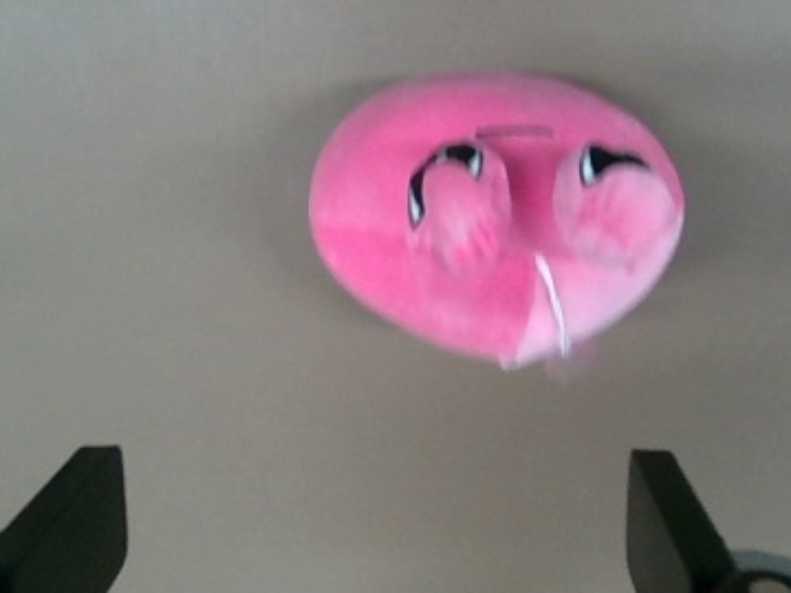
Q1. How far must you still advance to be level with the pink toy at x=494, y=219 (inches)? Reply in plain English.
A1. Roughly 7.2 in.

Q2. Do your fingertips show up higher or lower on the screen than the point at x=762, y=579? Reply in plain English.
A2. The fingertips are higher in the picture.

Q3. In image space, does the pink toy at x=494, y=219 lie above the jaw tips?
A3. Yes.

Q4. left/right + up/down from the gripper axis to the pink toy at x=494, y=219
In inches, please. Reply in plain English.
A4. Move 1.4 in right and 1.2 in up.

